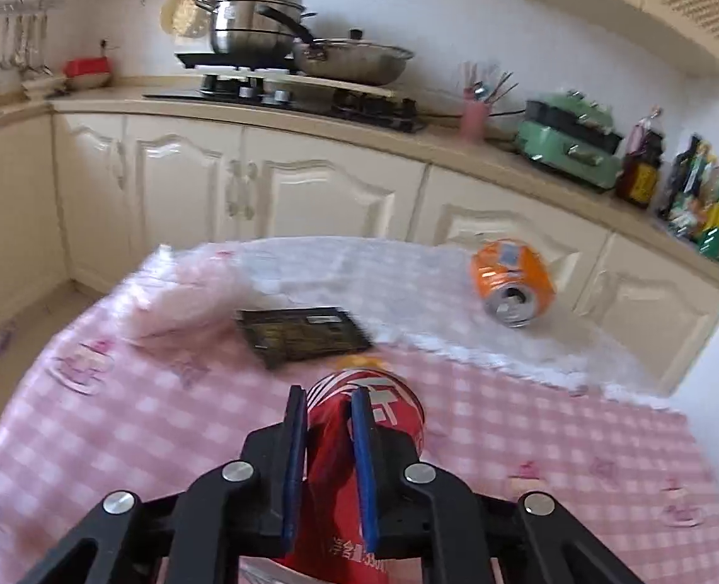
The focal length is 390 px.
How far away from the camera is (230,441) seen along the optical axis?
0.202m

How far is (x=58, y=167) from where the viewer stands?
1.017m

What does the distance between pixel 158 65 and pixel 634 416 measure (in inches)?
74.99

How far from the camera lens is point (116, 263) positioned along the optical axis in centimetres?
113.3

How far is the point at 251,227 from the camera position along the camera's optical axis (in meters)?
0.918

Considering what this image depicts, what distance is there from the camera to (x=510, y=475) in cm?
21.6

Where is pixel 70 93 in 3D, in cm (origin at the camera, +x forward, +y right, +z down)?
(114.0, -118.9, -85.5)

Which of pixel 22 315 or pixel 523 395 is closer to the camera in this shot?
pixel 523 395

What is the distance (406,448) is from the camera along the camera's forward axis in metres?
0.094

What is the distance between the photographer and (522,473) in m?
0.219

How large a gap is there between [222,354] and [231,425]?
63mm

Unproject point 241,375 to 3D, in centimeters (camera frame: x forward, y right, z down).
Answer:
(24.8, -7.8, 5.6)

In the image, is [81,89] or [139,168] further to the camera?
[81,89]

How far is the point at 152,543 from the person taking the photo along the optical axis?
0.189 feet

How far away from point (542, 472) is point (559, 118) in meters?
0.791

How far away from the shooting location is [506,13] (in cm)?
95.2

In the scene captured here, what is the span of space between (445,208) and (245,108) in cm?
49.1

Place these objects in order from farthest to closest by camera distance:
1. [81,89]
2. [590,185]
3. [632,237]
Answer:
[81,89] → [590,185] → [632,237]

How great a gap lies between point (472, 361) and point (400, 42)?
3.870ft

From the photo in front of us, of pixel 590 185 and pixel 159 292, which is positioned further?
pixel 590 185

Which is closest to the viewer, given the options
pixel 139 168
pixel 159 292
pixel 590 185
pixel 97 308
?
pixel 159 292

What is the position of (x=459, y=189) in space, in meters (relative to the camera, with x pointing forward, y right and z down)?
(0.740, 0.201, -0.204)

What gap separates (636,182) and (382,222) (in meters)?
0.721
